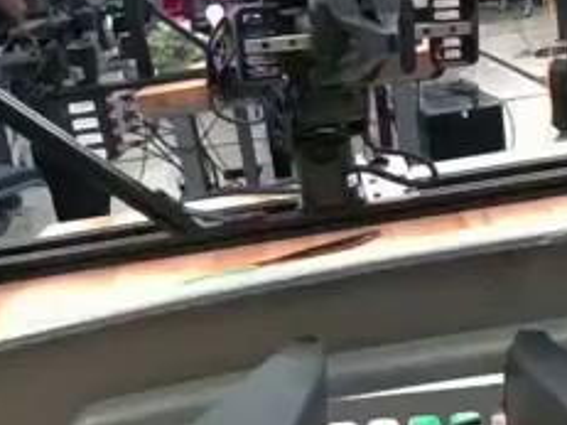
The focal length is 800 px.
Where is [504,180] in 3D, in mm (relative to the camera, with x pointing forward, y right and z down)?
(765, 215, -31)

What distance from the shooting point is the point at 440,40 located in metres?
0.61

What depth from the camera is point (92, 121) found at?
2263 mm

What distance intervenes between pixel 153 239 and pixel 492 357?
661 millimetres

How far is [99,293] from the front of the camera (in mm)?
713

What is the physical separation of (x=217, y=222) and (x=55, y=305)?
0.545 ft

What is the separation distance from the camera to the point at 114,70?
2.33 m

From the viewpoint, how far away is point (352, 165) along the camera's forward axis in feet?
2.51

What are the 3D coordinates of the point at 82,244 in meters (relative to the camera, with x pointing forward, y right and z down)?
(0.810, -0.198, 0.033)

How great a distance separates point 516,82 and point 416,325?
5.13 meters

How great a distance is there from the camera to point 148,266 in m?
0.76

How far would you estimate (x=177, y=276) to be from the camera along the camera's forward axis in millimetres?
715

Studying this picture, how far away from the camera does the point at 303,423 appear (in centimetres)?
8.2

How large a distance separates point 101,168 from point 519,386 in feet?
2.32

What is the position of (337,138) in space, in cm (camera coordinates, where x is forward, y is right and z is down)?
(74.9, 5.2, -6.8)

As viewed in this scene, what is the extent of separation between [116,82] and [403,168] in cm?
159.1

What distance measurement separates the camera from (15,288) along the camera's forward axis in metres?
0.77
